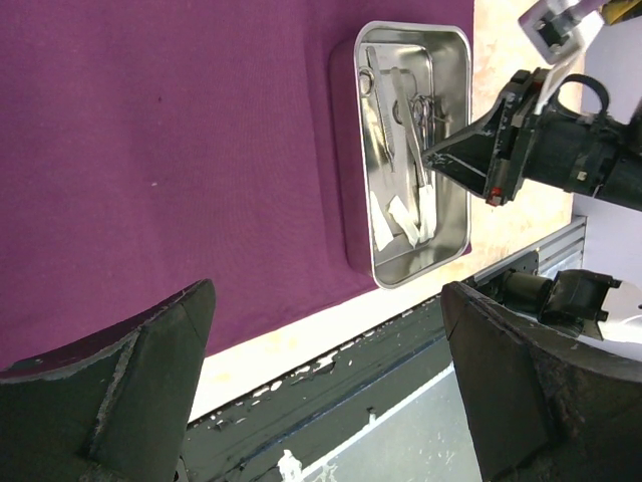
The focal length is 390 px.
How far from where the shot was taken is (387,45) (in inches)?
15.16

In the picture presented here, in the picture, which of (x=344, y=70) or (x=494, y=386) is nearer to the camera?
(x=494, y=386)

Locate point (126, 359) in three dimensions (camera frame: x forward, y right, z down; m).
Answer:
(0.086, -0.044, 0.026)

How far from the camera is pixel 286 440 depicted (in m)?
0.393

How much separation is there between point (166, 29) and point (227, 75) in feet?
0.163

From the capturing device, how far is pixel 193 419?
331mm

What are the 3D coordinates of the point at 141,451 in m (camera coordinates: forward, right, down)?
(0.093, -0.044, 0.050)

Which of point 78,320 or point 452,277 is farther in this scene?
point 452,277

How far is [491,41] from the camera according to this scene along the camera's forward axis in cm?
49.2

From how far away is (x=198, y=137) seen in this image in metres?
0.290

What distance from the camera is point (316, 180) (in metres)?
0.362

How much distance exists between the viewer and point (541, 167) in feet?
1.032

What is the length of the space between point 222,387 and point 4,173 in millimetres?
226

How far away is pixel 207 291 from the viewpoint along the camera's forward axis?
0.143 meters

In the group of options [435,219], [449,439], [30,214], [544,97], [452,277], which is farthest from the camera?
[449,439]

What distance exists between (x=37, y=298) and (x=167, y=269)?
0.265ft

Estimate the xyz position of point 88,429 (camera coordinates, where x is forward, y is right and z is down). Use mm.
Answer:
(73, -44, 35)

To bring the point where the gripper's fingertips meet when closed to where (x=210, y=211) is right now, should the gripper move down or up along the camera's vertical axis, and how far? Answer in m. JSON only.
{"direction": "up", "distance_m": 0.043}

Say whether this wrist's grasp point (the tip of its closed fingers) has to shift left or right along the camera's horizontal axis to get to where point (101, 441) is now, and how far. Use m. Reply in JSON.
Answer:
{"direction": "left", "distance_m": 0.046}

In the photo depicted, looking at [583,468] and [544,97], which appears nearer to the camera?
[583,468]

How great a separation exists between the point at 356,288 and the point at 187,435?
208 millimetres

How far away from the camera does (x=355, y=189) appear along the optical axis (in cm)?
35.9

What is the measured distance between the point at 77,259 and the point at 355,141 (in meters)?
0.228

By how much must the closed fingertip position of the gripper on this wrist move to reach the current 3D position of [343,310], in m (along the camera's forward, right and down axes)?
(0.268, 0.018, 0.054)

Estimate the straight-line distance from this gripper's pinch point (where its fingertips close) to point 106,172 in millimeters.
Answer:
193

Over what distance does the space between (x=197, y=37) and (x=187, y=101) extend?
46 millimetres

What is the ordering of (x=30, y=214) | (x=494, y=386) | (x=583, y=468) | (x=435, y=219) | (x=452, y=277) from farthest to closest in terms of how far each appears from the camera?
1. (x=452, y=277)
2. (x=435, y=219)
3. (x=30, y=214)
4. (x=494, y=386)
5. (x=583, y=468)
